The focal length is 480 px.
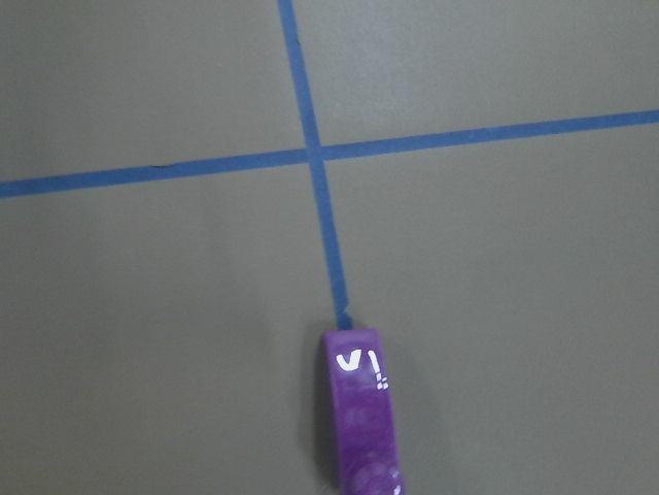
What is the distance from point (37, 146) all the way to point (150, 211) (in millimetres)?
84

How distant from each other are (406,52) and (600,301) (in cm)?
22.6

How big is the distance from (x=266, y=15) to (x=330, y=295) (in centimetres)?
20.3

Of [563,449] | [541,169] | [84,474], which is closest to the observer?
[84,474]

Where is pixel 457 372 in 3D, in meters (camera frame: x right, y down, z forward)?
(0.085, 0.081, 0.318)

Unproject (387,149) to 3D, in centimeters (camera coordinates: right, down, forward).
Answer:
(4.0, -7.1, 33.7)

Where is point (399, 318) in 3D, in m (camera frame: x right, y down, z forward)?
(0.046, 0.045, 0.319)

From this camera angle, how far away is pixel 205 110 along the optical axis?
326mm

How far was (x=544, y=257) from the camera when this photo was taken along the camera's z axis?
0.337 m

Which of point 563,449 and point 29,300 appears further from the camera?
point 563,449

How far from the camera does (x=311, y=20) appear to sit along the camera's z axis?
0.345 metres

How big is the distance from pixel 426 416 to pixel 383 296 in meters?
0.082

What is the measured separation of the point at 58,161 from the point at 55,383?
139 mm

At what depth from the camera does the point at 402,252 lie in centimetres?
32.6

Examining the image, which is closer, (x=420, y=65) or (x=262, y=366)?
(x=262, y=366)

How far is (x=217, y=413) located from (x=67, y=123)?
211mm

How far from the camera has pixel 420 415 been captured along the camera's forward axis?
310 mm

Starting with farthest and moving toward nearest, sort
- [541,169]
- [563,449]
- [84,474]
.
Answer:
[541,169] → [563,449] → [84,474]

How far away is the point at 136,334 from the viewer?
0.298 meters

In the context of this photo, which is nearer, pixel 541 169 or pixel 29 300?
pixel 29 300

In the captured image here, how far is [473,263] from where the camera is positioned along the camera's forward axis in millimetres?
331

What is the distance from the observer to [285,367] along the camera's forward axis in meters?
0.305

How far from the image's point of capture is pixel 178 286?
0.306 meters
